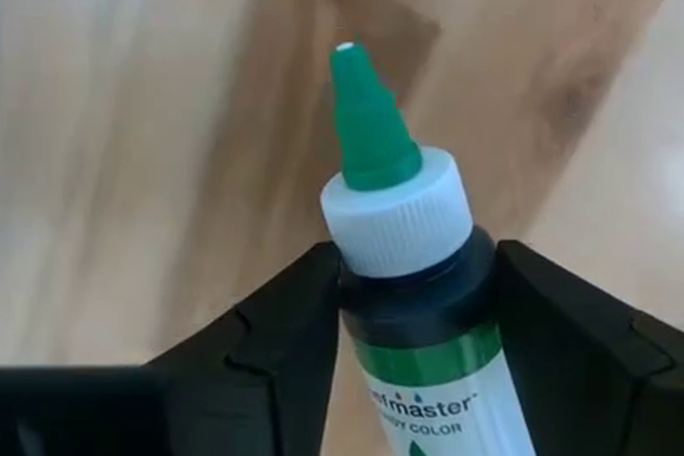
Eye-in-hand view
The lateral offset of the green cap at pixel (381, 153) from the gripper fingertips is 0.8 centimetres left.
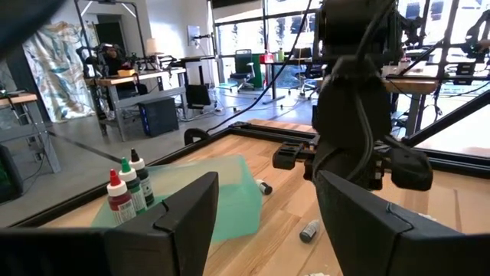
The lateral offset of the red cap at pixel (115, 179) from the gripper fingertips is 21.6 centimetres left.
